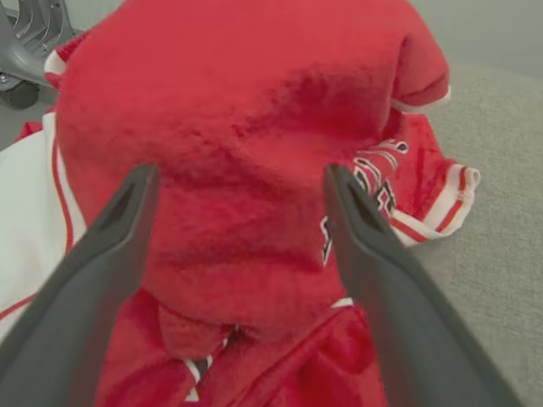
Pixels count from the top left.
**Question:** I'm trying to figure out if the spot at pixel (x=162, y=360) or the spot at pixel (x=289, y=191) is closer to the camera. Which?
**Answer:** The spot at pixel (x=289, y=191)

**Question:** what is distance of the spot at pixel (x=321, y=49) to the camera
I need it in millimeters. Roughly is fine.
**Answer:** 106 mm

**Question:** Could you work out the distance between the spot at pixel (x=530, y=313) and the spot at pixel (x=13, y=360)? I need it in millimeters. Roughly is fine.
**Answer:** 213 mm

**Question:** distance from camera to the spot at pixel (x=13, y=360)? I need it in millimeters. Roughly is fine.
**Answer:** 57 mm

**Question:** Work out how far the spot at pixel (x=304, y=58) is from the camera's viewpoint. I need it in millimeters. Roughly is fine.
**Answer:** 105 mm

